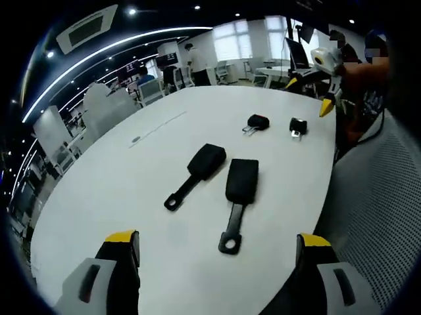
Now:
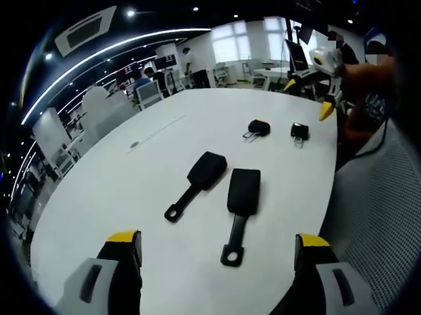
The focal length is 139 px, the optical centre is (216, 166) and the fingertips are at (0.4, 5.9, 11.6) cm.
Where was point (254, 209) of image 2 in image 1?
[252, 197]
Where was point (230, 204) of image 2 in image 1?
[228, 193]
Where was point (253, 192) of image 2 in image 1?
[251, 182]
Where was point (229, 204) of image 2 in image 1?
[228, 193]
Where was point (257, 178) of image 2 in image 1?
[255, 167]
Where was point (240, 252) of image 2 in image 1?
[238, 239]
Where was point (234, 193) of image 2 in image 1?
[232, 183]
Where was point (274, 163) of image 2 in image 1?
[273, 156]
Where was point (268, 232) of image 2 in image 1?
[265, 221]
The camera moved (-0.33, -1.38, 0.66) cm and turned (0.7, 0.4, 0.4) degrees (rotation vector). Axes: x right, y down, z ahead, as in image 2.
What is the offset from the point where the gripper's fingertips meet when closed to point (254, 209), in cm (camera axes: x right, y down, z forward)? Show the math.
Same point in image 1: (252, 197)
Lens distortion: small
With the camera's turn undone = (252, 197) rotated by (-0.7, -0.4, -0.4) degrees = (251, 198)
Disparity in y = 198 - 209 = -11 px
Pixels from centre = 198 - 166 = 32 px
Depth = (focal length × move down - pixels from centre × move ahead) / disparity = (139 × (-1.38) - 32 × 0.66) / (-11) = (-191.82 - 21.12) / (-11) = -212.94 / (-11) = 19.4 cm
Right of the camera ≈ 5.7 cm
Down from the camera ≈ 6.3 cm
From the fingertips = (right, down, depth) - fingertips = (5.7, 6.3, 19.4) - (0.4, 5.9, 11.6) = (5.3, 0.4, 7.8) cm
Is that point where the fingertips would close? no
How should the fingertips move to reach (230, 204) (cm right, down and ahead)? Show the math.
Same point in image 1: (228, 193)
Lens distortion: small
With the camera's turn undone = (228, 193) rotated by (-0.7, -0.4, -0.4) degrees = (227, 195)
Disparity in y = 195 - 204 = -9 px, too small to triangulate
Depth ≈ 19.6 cm
Right of the camera ≈ 2.1 cm
Down from the camera ≈ 5.5 cm
From the fingertips = (right, down, depth) - fingertips = (2.1, 5.5, 19.6) - (0.4, 5.9, 11.6) = (1.7, -0.4, 8.0) cm
Is that point where the fingertips would close? no
